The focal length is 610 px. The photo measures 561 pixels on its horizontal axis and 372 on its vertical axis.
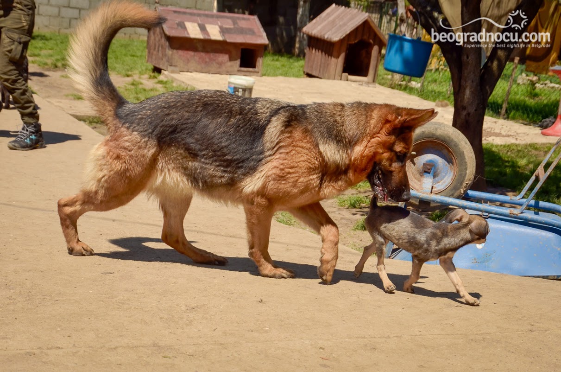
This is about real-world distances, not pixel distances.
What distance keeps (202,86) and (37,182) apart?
8.46 m

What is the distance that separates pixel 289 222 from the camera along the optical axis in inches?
304

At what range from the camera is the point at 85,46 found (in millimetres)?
5348

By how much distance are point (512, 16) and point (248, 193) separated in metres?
5.33

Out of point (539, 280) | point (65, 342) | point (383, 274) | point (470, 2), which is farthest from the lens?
point (470, 2)

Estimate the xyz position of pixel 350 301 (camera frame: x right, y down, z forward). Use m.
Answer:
(0.53, 0.87, 4.62)

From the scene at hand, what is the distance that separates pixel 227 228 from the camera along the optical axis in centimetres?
684

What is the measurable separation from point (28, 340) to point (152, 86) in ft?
40.8

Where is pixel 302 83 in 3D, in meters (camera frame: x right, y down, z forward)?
(0.65, -2.99, 17.94)

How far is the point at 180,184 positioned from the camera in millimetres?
5082

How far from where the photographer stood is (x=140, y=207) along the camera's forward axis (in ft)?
23.5

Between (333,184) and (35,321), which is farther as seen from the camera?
(333,184)

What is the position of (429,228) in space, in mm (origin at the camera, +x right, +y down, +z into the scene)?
(1230, 353, 5051)

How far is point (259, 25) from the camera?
1853 centimetres

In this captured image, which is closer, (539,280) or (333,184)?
(333,184)

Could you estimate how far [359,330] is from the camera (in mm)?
4000

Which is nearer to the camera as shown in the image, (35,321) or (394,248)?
(35,321)

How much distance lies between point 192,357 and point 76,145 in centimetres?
661

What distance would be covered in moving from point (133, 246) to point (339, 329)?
2.46 metres

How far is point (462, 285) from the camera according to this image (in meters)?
4.86

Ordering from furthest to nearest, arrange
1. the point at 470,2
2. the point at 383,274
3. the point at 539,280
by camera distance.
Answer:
the point at 470,2, the point at 539,280, the point at 383,274

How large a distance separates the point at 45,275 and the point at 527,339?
342 cm

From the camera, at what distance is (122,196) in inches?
199
